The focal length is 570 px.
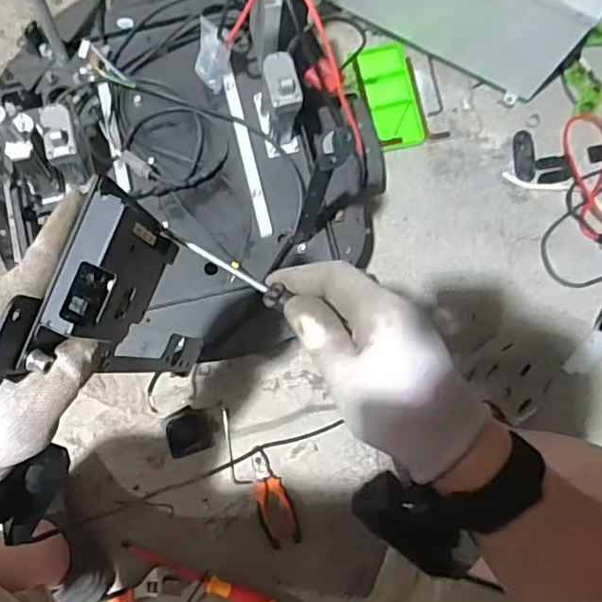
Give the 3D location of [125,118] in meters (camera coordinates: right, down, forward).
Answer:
(-0.261, -0.261, 0.832)

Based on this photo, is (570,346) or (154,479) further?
(570,346)

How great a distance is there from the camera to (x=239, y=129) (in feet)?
2.772

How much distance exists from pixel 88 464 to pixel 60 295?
68.6cm

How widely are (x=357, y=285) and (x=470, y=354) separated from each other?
2.153 feet

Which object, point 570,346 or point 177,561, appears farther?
point 570,346

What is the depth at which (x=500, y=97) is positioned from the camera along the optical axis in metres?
1.072

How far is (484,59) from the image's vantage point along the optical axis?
3.442 ft

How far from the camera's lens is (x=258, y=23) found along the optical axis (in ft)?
2.515

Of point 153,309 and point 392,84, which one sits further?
point 392,84

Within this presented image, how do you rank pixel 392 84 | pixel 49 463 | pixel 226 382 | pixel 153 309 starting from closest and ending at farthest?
1. pixel 49 463
2. pixel 153 309
3. pixel 226 382
4. pixel 392 84

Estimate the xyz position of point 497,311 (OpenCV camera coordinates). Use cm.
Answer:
(29.9, 2.6, 98.4)

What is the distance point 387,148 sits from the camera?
1.055 m

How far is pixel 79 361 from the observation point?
0.273 metres

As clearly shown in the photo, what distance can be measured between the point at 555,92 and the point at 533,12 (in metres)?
0.184

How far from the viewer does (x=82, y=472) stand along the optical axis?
83.8 cm

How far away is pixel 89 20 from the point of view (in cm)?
86.2

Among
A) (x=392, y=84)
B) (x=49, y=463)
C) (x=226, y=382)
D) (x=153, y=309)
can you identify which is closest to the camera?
(x=49, y=463)

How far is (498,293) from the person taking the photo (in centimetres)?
100.0

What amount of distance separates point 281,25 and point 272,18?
2.1 cm

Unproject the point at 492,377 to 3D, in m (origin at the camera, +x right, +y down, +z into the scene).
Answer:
(0.265, 0.119, 0.879)

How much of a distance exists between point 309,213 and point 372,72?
0.465 meters

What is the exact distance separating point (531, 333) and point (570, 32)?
0.427 m
